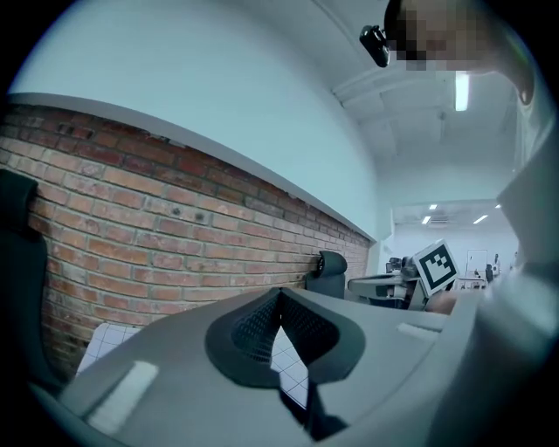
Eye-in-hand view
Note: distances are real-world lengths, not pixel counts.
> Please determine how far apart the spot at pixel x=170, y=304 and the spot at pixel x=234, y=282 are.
26 cm.
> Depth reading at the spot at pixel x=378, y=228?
196 cm.
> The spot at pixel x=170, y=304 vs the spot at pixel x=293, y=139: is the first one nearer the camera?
Yes.
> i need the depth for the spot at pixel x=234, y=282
52 cm.
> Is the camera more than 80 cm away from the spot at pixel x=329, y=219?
Yes.
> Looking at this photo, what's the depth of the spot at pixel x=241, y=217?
55 cm.
